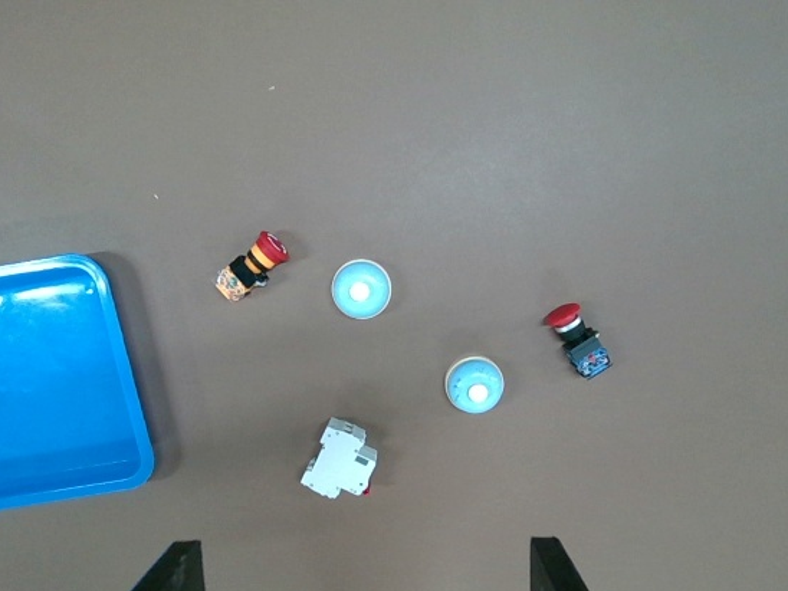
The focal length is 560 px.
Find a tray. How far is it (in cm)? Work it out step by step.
Position in the image: (40, 406)
Endpoints: (12, 265), (49, 501)
Size in pixels = sqrt((49 - 12)^2 + (501 - 265)^2) = 239 px
Real size: about 26.0 cm
Distance from the camera = focal length * real size / size in pixels = 560 * 26.0 / 239 = 60.9 cm
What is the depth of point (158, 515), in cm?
65.4
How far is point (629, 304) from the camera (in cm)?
60.2
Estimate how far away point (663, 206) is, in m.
0.58
